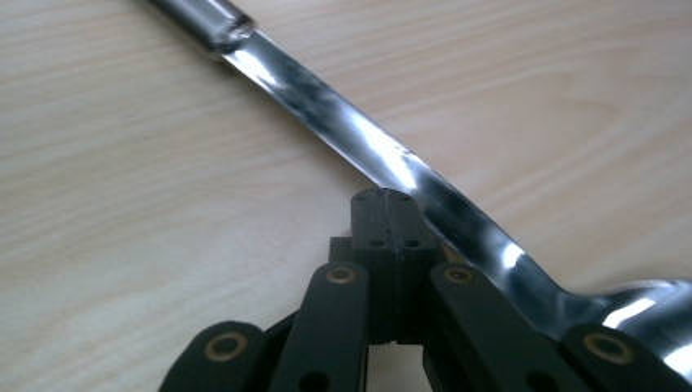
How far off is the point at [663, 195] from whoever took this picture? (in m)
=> 0.137
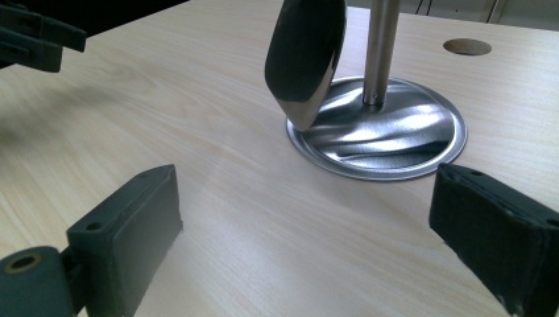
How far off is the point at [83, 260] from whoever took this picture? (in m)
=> 0.060
